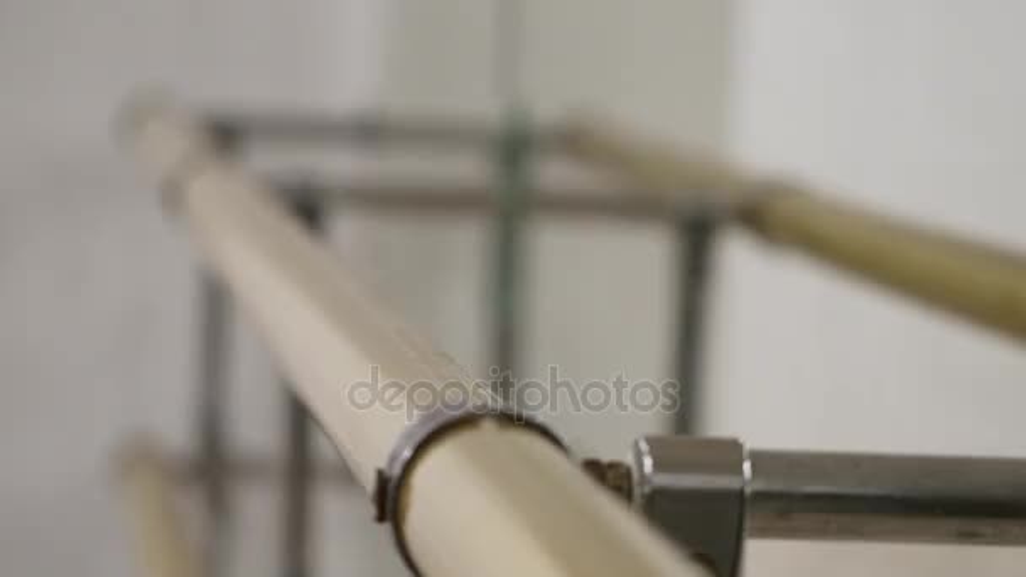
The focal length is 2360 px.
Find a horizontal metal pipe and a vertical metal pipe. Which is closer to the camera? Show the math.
Horizontal metal pipe: at (478, 199), depth ≈ 242.9 cm
Vertical metal pipe: at (510, 248), depth ≈ 274.0 cm
Depths: 242.9 < 274.0
Answer: horizontal metal pipe
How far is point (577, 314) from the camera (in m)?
2.783
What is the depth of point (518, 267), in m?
2.777
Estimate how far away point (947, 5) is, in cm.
198.5
